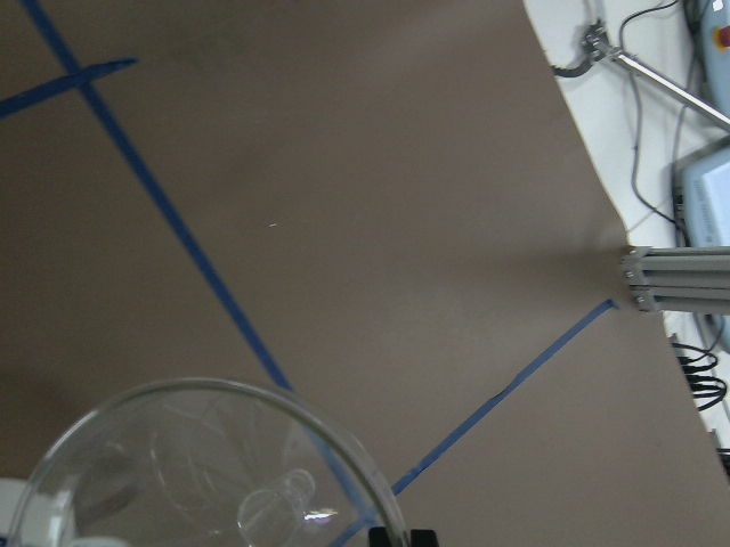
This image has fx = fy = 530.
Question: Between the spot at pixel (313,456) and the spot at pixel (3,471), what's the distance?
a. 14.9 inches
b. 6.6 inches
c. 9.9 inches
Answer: c

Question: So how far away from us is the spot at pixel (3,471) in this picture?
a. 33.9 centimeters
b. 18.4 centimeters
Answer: a

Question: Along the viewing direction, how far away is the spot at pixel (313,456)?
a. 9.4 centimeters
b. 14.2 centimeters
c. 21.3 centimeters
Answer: c

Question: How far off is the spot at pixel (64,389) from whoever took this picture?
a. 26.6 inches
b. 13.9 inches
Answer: b

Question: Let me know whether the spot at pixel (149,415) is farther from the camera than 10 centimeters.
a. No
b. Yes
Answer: b

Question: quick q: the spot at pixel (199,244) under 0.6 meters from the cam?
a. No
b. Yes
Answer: b

